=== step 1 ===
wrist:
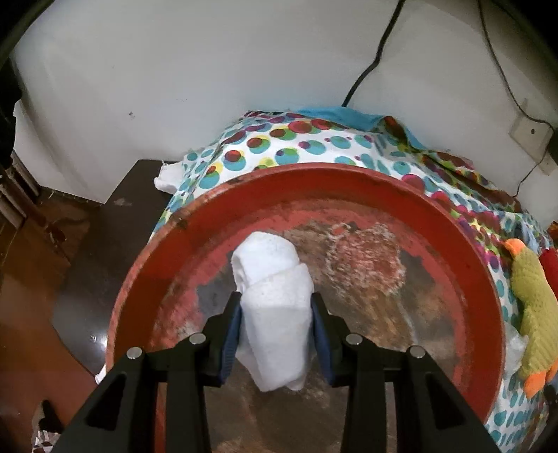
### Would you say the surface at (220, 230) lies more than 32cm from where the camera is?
no

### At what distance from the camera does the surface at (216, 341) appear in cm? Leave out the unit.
7.1

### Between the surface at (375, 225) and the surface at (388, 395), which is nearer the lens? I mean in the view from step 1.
surface at (388, 395)

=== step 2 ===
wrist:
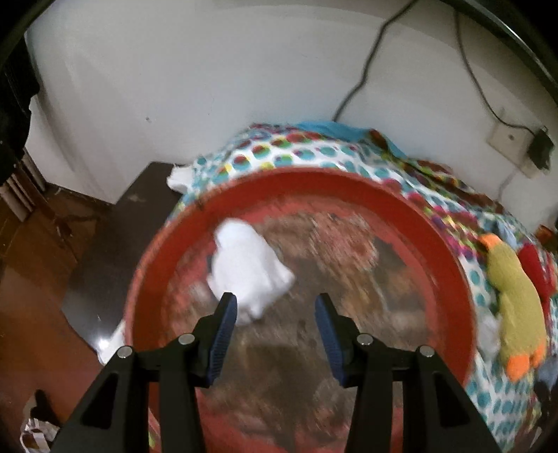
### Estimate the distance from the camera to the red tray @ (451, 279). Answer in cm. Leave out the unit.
18.3

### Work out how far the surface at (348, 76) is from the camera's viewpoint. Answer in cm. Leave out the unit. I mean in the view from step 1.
24.4

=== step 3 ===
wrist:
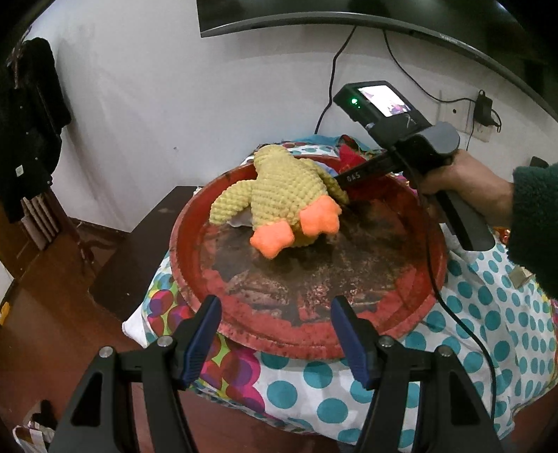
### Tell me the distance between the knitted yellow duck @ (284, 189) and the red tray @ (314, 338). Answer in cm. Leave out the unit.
15.0

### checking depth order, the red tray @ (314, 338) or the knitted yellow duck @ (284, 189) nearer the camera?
red tray

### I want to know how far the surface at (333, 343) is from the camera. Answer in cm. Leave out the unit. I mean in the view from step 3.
16.8

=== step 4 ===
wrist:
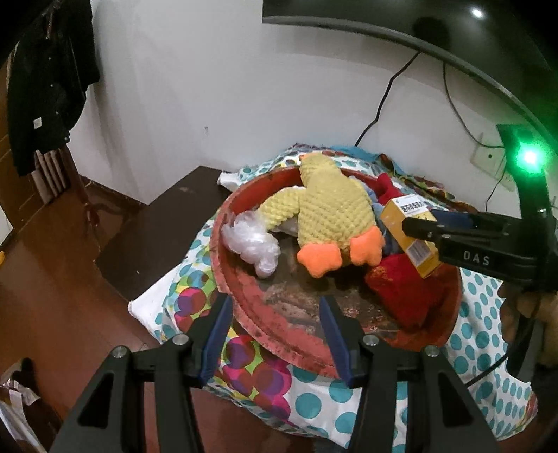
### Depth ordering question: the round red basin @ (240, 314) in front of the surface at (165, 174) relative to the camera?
yes

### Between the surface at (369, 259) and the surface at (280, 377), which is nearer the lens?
surface at (280, 377)

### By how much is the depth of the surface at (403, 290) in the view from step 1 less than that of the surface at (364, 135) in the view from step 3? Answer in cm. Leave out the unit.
30.1

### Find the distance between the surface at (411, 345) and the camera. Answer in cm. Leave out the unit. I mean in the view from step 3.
15.6

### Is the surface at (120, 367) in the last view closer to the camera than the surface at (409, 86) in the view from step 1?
yes

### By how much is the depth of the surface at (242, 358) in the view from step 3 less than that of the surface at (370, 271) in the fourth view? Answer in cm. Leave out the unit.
5.9

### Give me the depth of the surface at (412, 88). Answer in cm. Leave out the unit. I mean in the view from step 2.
24.7

